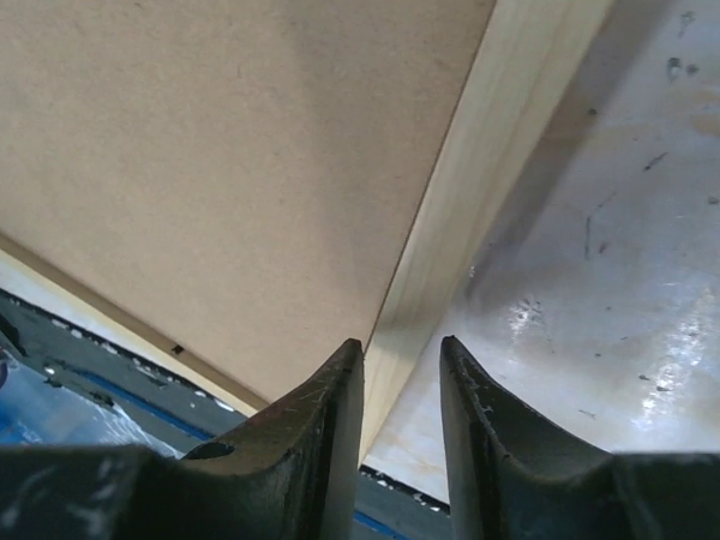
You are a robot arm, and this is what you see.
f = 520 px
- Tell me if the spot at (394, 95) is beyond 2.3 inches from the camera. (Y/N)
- Y
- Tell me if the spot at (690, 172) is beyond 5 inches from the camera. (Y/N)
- N
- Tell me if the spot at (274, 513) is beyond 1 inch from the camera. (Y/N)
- Y
